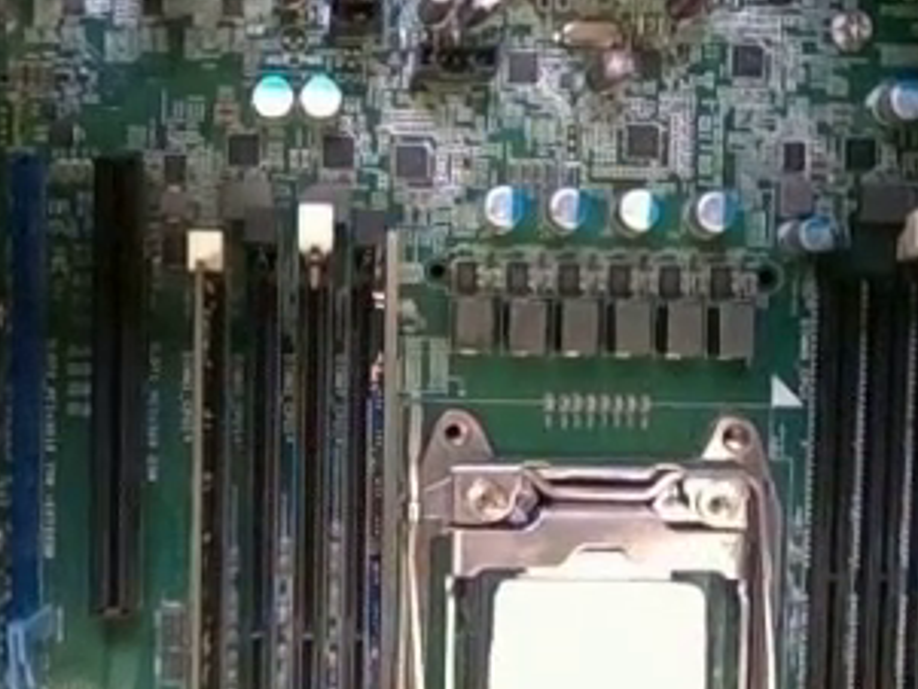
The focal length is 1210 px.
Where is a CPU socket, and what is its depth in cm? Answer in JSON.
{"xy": [596, 605], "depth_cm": 23.7}
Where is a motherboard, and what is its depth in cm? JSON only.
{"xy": [25, 385], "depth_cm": 24.2}
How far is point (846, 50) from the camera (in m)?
0.239
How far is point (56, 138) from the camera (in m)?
0.240
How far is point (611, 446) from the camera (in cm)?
24.1
